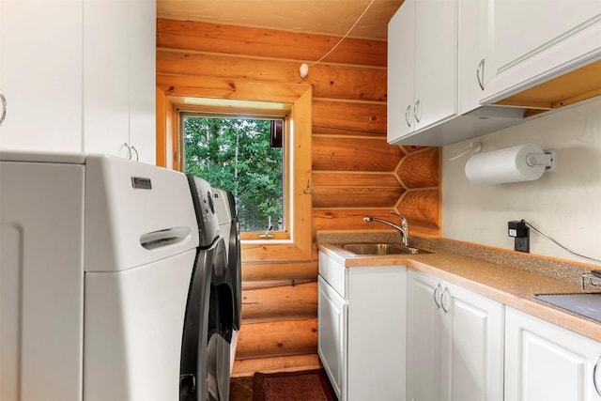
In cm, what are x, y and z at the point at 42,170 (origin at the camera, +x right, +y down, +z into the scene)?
(-30, -3, 33)

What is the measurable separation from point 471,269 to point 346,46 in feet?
5.74

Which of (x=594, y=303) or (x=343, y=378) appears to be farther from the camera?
(x=343, y=378)

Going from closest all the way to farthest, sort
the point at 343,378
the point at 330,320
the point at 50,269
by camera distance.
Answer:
the point at 50,269 < the point at 343,378 < the point at 330,320

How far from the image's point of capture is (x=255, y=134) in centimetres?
227

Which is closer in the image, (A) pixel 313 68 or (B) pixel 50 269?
(B) pixel 50 269

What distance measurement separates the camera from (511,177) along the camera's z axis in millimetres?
1221

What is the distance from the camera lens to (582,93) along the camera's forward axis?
1.03 metres

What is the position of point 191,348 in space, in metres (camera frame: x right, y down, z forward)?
(-0.19, 0.26, 0.50)

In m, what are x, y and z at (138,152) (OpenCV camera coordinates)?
(-0.74, -0.22, 1.30)

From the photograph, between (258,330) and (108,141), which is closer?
(108,141)

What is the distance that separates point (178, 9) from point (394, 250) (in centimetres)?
216

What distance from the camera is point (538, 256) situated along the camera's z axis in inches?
48.2

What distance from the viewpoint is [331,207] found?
2.14 meters

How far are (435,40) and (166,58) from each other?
1.65m

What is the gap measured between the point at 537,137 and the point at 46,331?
1683mm

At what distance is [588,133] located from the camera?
106 cm

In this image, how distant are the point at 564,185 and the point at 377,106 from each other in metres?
1.31

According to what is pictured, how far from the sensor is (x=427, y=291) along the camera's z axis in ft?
4.35

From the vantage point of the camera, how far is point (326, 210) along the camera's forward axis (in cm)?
213

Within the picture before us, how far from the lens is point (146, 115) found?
1415mm

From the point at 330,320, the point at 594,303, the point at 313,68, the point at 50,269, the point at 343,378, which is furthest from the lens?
the point at 313,68

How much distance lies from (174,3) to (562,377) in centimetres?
247
